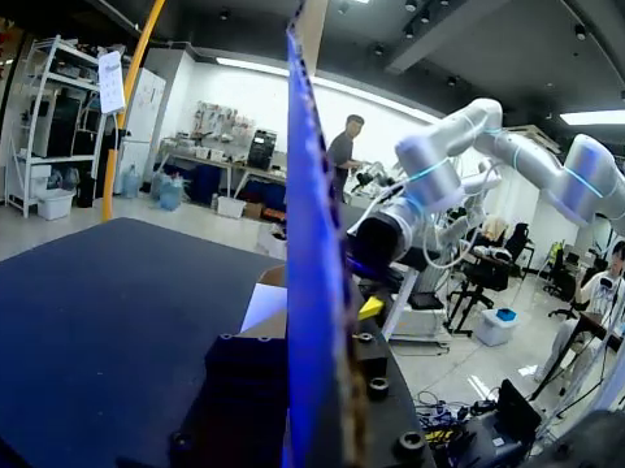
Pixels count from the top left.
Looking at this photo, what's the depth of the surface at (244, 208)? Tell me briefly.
Around 4.12 metres.
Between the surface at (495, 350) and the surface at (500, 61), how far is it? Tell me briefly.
Straight line: 3.68 metres.
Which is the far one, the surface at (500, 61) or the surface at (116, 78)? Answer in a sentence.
I'd go with the surface at (500, 61).
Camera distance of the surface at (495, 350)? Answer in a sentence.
That's 1.87 metres.
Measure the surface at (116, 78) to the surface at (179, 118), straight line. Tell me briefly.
Looks like 4.37 metres.
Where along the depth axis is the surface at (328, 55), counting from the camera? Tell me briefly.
Roughly 3.89 metres from the viewpoint.
